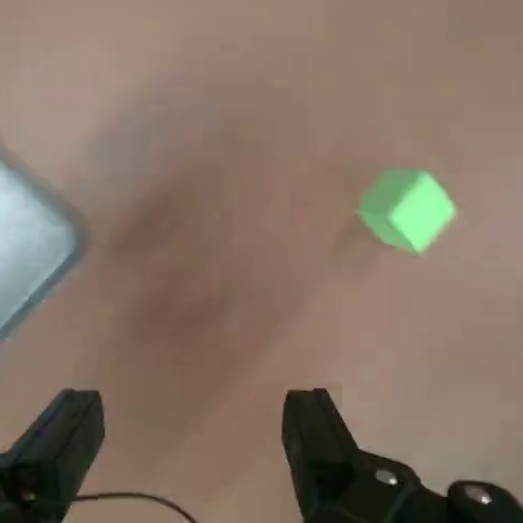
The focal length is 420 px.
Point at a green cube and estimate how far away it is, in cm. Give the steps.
Pixel: (408, 209)
Opposite edges: (378, 181), (436, 236)
Apparent size = √((436 - 378)² + (236 - 181)²) = 80 px
True size ≈ 8.4 cm
Depth = focal length × true size / apparent size = 420 × 8.4 / 80 = 44.1 cm
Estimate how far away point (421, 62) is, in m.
0.451
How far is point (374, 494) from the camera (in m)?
0.087
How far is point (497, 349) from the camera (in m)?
0.593
